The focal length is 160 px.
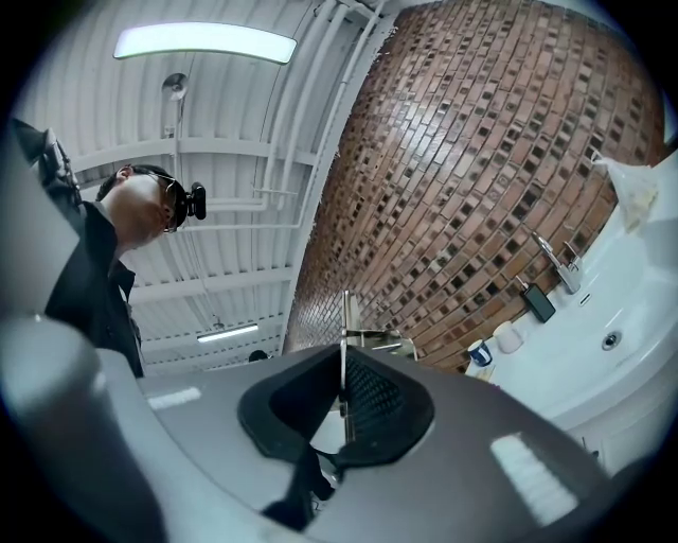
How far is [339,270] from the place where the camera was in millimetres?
1379

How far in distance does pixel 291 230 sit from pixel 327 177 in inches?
41.65

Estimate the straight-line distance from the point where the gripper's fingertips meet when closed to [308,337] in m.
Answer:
2.382

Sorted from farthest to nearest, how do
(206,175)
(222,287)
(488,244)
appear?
(222,287), (206,175), (488,244)

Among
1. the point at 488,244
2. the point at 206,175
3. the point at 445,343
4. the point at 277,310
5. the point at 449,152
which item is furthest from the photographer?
the point at 277,310

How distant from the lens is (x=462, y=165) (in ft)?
1.737

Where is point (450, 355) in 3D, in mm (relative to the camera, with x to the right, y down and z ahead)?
(550, 459, 658)

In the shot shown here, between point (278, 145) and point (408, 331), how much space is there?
174.5 centimetres

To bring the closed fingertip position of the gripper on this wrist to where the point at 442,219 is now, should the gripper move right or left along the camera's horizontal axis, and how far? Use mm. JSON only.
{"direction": "right", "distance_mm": 467}

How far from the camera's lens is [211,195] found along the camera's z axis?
129.0 centimetres

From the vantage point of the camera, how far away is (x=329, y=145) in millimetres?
1203

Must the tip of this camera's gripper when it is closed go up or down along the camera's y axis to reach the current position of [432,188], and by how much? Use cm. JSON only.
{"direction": "up", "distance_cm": 42.3}

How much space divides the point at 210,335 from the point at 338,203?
3.164 metres

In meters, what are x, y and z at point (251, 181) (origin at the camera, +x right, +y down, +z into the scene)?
(-0.961, -0.884, 1.443)

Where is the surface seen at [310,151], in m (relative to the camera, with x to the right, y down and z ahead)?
(-0.345, -1.249, 1.511)

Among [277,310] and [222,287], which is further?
[277,310]

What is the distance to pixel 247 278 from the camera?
7.356 ft

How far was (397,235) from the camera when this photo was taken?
0.868 m

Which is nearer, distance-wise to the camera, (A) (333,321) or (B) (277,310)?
(A) (333,321)

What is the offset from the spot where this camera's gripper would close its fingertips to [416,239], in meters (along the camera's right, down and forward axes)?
(0.390, -0.189, 0.668)

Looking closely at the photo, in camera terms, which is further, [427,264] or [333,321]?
[333,321]

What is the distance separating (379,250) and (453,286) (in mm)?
483

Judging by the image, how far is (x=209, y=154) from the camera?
1023 millimetres

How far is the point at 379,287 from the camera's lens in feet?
3.342

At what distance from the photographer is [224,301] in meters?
2.404

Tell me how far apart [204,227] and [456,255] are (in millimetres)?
1890

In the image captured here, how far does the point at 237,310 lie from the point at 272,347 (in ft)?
7.827
